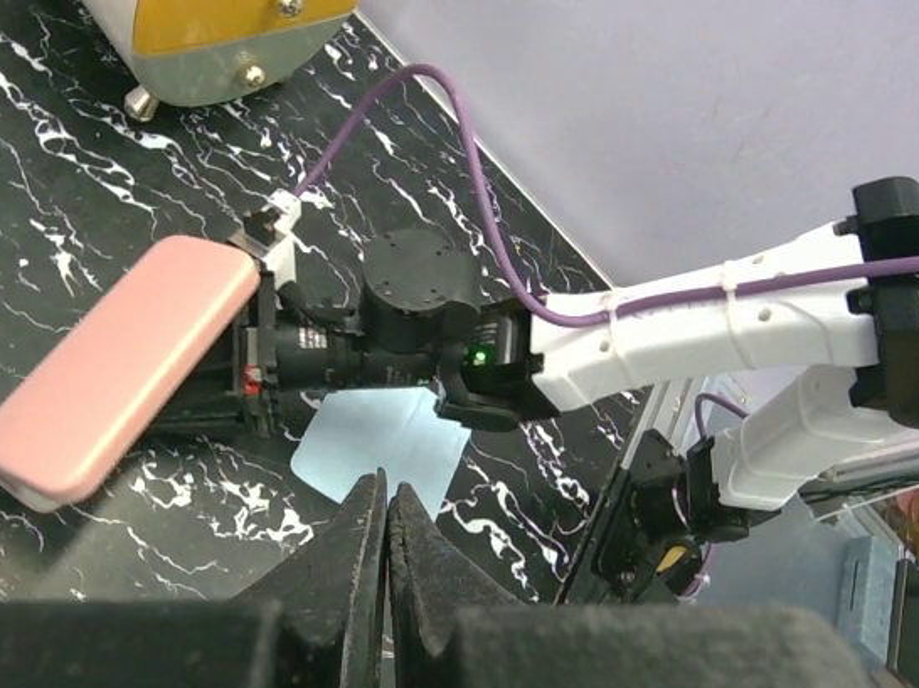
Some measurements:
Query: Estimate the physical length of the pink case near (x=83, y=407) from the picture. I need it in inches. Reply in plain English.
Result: Taking its longest dimension, the pink case near (x=83, y=407) measures about 7 in.
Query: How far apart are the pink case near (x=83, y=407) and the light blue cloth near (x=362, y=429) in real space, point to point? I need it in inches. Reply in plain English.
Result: A straight line from the pink case near (x=83, y=407) to the light blue cloth near (x=362, y=429) would be 11 in long.
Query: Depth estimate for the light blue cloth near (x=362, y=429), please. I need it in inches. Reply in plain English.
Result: The camera sees the light blue cloth near (x=362, y=429) at a depth of 22 in.
